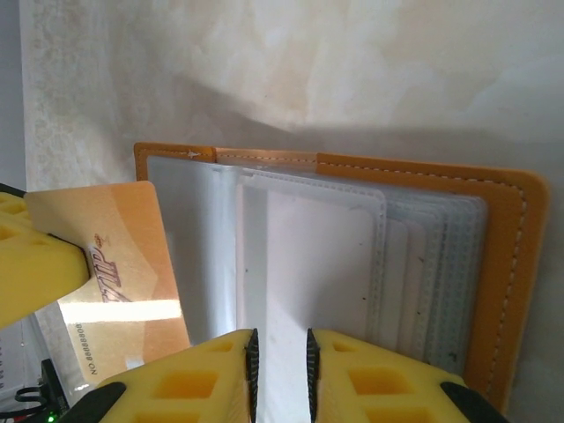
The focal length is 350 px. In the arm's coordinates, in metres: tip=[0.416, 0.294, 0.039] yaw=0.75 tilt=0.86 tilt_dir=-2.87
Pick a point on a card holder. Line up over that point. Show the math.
Card holder: at (512, 197)
Where the gripper would land: (306, 336)
Gap right in the picture ≈ 0.046 m
Gap up in the picture ≈ 0.041 m
Picture right, in the arm's axes = (cos(yaw), sin(yaw)) = (cos(0.75), sin(0.75)) = (0.732, 0.682)
Picture up, in the arm's axes = (-sin(yaw), cos(yaw)) = (-0.682, 0.732)
Move = gap right * picture right + gap up * picture up = 0.046 * (0.732, 0.682) + 0.041 * (-0.682, 0.732) = (0.006, 0.061) m
Target = tip + move = (0.416, 0.294) + (0.006, 0.061) = (0.422, 0.355) m
Length of the move = sqrt(0.006^2 + 0.061^2) = 0.061 m
Lined up to begin with (within 0.02 m)? 0.061 >= 0.02, so no
